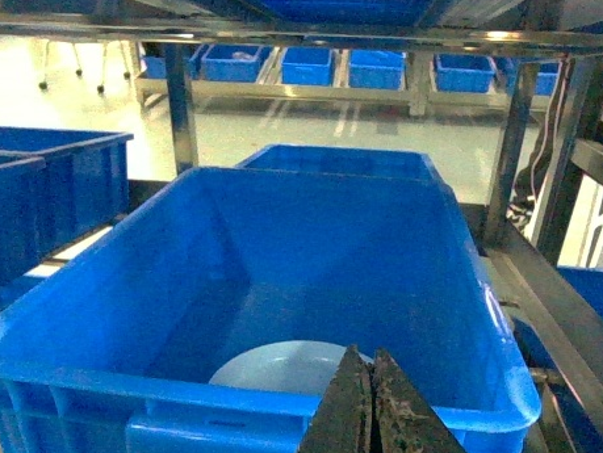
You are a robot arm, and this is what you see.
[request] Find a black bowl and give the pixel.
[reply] not found
[request] I need to know which is nearer the camera, the blue tray seen at (268, 409) or the spot at (191, 191).
[reply] the blue tray seen at (268, 409)
